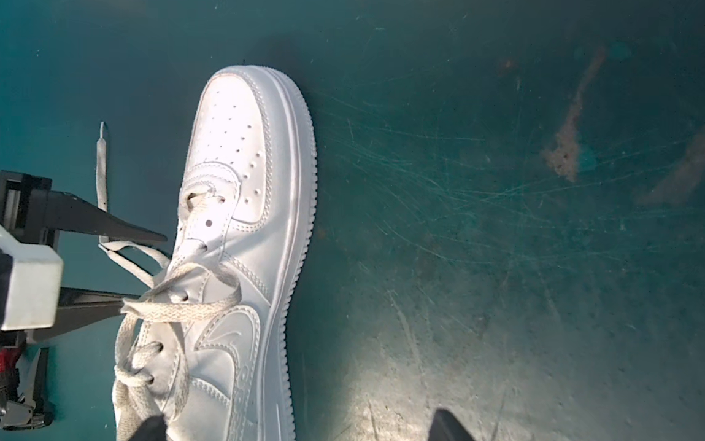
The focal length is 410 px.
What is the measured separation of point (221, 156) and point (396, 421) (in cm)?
17.1

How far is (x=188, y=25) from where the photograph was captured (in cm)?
32.3

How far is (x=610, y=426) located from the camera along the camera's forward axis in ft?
0.671

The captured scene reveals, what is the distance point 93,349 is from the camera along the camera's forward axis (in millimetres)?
380

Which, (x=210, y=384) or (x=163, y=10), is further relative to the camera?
(x=163, y=10)

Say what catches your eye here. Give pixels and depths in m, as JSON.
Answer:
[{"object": "sneaker", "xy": [245, 257], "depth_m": 0.222}]

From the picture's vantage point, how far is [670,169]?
195 mm

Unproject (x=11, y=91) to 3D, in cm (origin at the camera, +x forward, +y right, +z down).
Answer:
(47.1, -44.6, -15.8)

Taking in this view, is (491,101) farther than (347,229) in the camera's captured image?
No

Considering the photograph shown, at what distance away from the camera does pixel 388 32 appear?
247mm

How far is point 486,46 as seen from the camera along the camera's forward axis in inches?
8.84

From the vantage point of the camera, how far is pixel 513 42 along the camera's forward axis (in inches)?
8.62

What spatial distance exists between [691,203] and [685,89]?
0.145ft

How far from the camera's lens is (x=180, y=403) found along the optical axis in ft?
0.634

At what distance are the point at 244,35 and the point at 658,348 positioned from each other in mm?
291

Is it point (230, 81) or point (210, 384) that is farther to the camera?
point (230, 81)

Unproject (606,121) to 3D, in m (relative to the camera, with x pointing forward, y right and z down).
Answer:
(0.204, 0.111, -0.042)

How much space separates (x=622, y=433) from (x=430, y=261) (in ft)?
0.337
